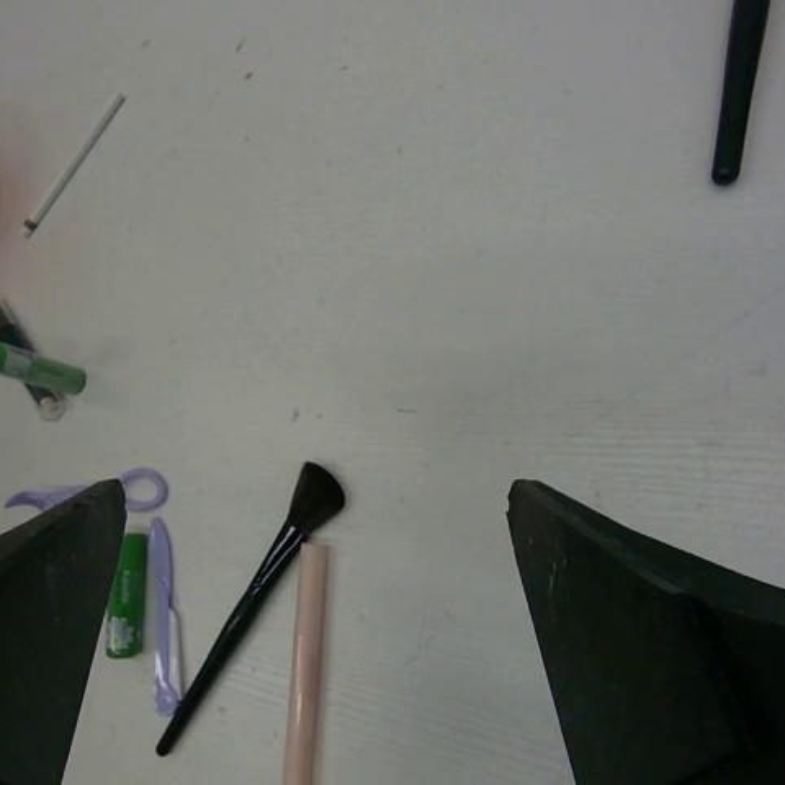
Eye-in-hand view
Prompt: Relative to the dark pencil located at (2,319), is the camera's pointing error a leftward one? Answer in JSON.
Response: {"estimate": "no"}

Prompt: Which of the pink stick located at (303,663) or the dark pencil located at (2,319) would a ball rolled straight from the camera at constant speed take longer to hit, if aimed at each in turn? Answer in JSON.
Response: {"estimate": "the dark pencil"}

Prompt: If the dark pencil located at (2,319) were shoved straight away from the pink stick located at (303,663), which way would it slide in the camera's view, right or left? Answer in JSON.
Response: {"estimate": "left"}

